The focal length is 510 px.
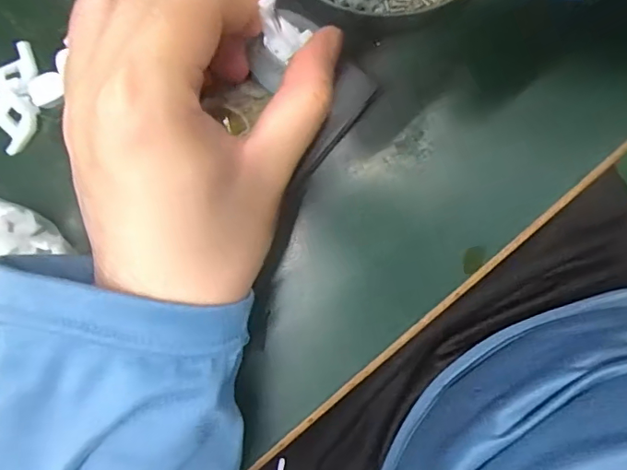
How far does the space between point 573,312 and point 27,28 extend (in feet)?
1.270

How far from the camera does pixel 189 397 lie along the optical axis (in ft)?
0.555

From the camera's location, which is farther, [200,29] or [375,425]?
[375,425]

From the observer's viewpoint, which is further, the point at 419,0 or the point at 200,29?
the point at 419,0

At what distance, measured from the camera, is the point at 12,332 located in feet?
0.569

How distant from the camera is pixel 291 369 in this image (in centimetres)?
29.7

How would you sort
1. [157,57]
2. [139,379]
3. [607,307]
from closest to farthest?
[157,57]
[139,379]
[607,307]

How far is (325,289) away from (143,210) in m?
0.200

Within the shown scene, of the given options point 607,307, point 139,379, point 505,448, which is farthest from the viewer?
point 607,307

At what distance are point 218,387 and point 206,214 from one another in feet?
0.202

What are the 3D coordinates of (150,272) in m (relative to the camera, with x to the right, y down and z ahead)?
(-0.051, 0.012, 0.158)

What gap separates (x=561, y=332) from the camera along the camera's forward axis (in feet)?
1.176

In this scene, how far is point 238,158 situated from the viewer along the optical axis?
0.164 meters

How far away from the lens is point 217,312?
169mm

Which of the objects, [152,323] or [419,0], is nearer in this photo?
[152,323]

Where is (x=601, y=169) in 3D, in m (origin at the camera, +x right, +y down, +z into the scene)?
(0.126, -0.029, 0.229)

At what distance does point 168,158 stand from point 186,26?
0.129 ft

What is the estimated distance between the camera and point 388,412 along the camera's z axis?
0.417m

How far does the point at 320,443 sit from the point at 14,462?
0.868ft

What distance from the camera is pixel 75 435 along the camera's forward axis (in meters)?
0.175

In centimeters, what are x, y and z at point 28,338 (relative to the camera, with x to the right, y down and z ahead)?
(-9.8, 3.6, 17.3)

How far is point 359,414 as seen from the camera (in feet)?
1.374

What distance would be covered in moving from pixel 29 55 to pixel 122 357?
0.153 metres
